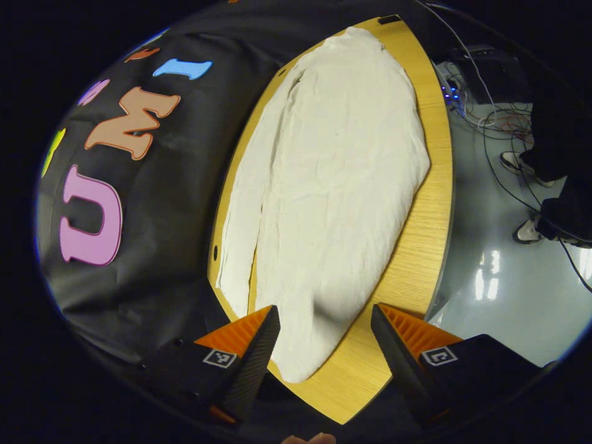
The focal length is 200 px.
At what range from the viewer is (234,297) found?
1.365 ft

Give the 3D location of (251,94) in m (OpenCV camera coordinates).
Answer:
(-0.227, -0.638, 0.690)

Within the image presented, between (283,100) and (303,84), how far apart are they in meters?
0.059

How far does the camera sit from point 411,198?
13.2cm

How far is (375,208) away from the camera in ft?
0.501

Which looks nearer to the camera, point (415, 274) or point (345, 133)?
point (415, 274)

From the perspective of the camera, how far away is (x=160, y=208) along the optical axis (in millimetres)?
541

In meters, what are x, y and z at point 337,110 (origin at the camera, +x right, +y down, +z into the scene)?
(0.048, -0.170, 0.220)

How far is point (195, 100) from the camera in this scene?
0.547 metres

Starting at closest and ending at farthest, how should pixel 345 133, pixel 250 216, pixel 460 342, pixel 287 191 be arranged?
pixel 460 342 < pixel 345 133 < pixel 287 191 < pixel 250 216

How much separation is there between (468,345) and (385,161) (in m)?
0.167

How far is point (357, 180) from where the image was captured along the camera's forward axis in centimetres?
17.5

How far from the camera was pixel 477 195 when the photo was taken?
582 millimetres

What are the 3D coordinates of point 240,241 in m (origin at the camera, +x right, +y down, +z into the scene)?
(-0.120, 0.046, 0.406)

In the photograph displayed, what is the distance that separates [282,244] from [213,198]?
0.542 meters

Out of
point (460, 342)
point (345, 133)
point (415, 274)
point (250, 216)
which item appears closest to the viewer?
point (460, 342)

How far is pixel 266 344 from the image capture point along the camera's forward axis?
110mm

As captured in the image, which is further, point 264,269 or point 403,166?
point 264,269

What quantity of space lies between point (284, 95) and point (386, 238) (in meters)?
0.418

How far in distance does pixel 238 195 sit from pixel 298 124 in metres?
0.242

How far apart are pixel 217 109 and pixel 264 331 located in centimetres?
81.7

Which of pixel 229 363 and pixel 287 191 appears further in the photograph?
pixel 287 191

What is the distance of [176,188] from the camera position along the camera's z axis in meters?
0.583
